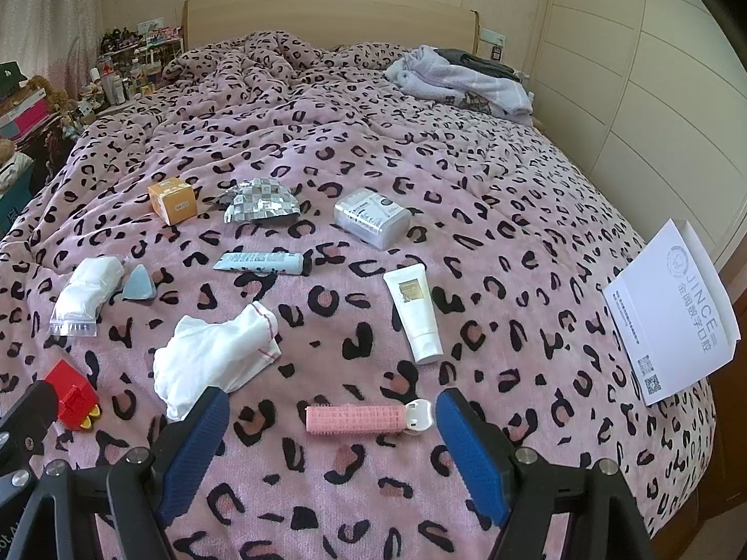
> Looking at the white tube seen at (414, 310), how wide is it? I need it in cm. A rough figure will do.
Around 4 cm
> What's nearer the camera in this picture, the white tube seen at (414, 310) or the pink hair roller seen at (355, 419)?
The pink hair roller
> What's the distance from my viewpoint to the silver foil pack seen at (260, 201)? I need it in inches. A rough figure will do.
Around 15 in
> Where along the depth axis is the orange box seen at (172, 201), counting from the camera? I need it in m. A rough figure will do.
Around 0.37 m
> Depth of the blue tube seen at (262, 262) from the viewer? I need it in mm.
Around 347 mm
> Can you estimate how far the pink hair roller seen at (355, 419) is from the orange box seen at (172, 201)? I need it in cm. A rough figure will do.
Around 35 cm
